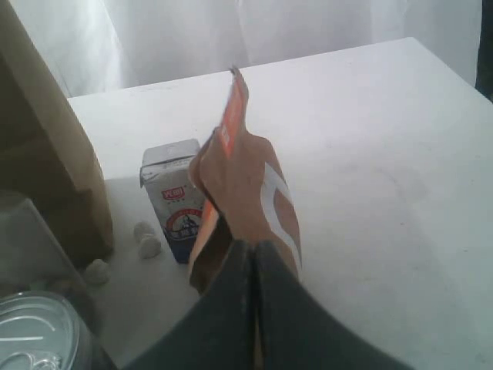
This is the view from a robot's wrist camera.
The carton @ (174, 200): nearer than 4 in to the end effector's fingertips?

No.

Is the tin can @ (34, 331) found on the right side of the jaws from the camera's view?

No.

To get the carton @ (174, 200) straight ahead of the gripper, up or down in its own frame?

Down.

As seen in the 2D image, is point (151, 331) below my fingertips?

Yes.

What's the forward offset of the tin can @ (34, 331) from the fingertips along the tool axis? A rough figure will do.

4 cm.

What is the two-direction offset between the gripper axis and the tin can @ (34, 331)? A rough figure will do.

10 cm to the left, 6 cm down.

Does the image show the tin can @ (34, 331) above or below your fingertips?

Below.

